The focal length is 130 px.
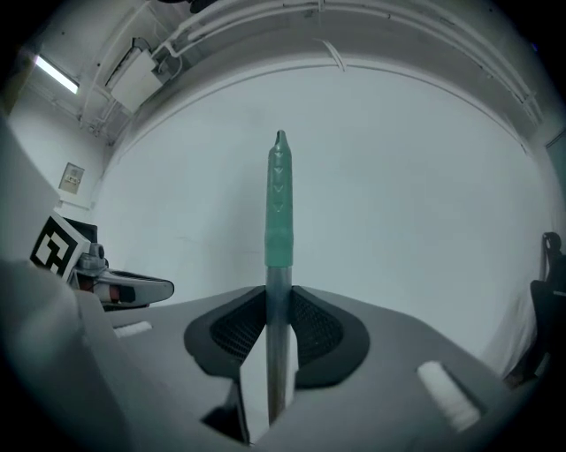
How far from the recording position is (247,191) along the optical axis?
1.233 ft

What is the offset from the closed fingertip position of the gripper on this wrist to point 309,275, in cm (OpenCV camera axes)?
(6.7, 6.7, 18.5)

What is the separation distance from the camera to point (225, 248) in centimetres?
35.9

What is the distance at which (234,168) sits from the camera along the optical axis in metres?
0.41

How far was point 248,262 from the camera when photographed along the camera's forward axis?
334 mm

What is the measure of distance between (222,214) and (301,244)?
24.9cm

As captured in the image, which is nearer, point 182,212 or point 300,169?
point 300,169

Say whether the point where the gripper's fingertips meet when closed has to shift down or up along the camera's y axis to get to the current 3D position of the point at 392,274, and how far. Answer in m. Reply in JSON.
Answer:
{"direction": "down", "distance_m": 0.064}

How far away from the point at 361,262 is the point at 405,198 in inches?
7.85

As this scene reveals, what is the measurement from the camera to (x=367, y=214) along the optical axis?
28.2cm

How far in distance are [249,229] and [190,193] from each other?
1.002ft

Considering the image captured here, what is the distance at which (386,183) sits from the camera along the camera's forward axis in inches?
11.05

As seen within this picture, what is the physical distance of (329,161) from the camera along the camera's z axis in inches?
12.96

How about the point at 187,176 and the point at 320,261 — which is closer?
the point at 320,261

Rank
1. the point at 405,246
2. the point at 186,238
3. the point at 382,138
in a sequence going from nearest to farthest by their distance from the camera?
the point at 405,246
the point at 382,138
the point at 186,238

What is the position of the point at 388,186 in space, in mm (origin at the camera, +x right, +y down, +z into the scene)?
(265, -93, 278)

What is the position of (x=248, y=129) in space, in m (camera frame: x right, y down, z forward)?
(-0.131, -0.355, 0.432)

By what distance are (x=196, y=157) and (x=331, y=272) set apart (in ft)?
2.12

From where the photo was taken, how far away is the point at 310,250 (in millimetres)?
302

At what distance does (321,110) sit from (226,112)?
0.45 m

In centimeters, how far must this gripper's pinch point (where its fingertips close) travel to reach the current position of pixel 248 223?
26.7

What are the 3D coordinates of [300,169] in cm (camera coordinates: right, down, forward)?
(4.7, -14.9, 34.7)

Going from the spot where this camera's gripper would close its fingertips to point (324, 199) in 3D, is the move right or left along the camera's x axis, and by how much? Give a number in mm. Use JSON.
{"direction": "right", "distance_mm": 107}

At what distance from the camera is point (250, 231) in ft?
1.14

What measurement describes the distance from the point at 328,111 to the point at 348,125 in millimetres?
96

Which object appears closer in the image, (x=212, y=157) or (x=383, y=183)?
(x=383, y=183)

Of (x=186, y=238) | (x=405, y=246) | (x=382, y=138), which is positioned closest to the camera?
(x=405, y=246)
